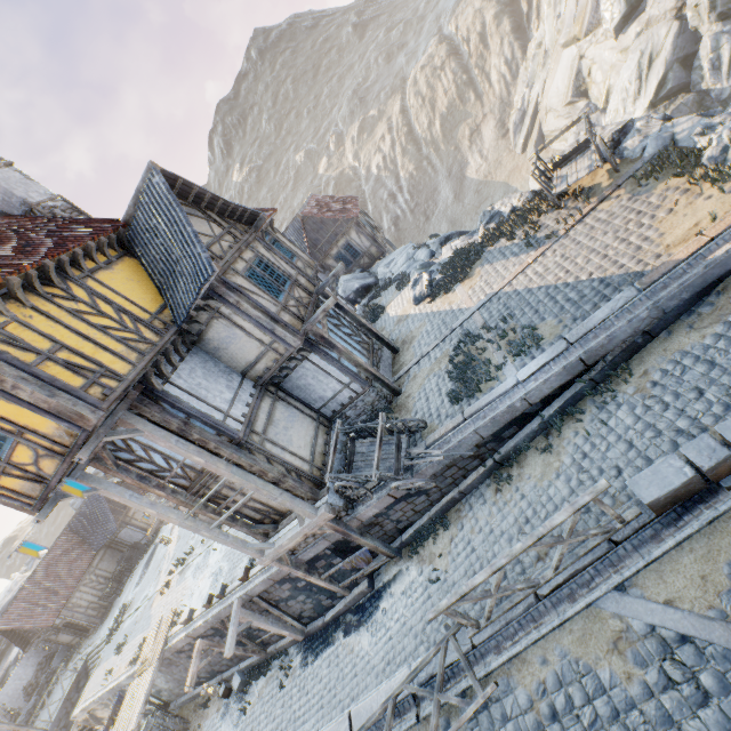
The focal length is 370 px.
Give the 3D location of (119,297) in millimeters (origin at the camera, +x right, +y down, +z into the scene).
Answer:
(-6461, -1784, 9594)

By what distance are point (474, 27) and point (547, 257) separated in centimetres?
5302

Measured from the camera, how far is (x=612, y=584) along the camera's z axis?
17.0 feet

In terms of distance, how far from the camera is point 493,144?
1591 inches

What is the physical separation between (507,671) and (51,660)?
133 ft

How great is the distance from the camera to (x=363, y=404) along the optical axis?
13.0 m

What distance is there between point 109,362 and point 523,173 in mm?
39461

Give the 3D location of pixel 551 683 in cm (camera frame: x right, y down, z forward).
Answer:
(261, 447, 514)

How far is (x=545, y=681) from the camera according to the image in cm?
520

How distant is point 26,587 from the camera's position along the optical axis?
92.4 feet

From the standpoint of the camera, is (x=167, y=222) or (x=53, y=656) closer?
(x=167, y=222)

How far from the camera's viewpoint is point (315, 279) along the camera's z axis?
17406 millimetres

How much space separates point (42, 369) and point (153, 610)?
19.5 meters

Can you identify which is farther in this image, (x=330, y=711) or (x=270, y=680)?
(x=270, y=680)

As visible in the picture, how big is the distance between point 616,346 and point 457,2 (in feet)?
226

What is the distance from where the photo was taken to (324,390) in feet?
42.3

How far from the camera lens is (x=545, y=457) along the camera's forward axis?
8789mm

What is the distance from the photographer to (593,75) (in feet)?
92.3

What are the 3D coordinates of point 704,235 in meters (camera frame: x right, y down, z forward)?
(6.58, -2.52, 7.11)

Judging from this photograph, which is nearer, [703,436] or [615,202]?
[703,436]

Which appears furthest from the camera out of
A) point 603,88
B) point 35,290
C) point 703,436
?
point 603,88

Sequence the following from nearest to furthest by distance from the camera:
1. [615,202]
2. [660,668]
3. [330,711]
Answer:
[660,668] < [615,202] < [330,711]

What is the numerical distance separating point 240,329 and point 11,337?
193 inches
